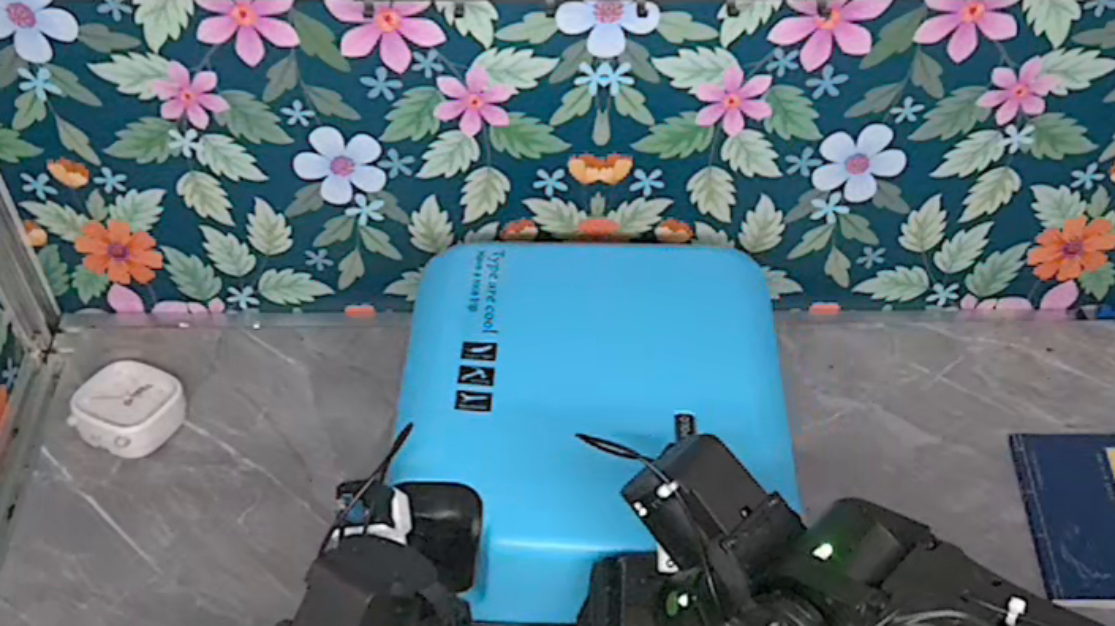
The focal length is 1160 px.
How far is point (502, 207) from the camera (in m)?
1.152
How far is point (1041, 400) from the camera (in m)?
1.155
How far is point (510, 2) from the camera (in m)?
0.957
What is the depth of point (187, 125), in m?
1.076
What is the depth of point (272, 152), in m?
1.102
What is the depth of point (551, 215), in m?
1.156
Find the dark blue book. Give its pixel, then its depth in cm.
(1107, 525), 105.3 cm
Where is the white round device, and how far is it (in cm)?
(128, 408), 110.2 cm
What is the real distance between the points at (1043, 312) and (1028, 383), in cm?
12.2
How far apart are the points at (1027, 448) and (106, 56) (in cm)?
91.7
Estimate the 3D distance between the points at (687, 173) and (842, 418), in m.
0.287
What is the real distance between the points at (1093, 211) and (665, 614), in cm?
72.4
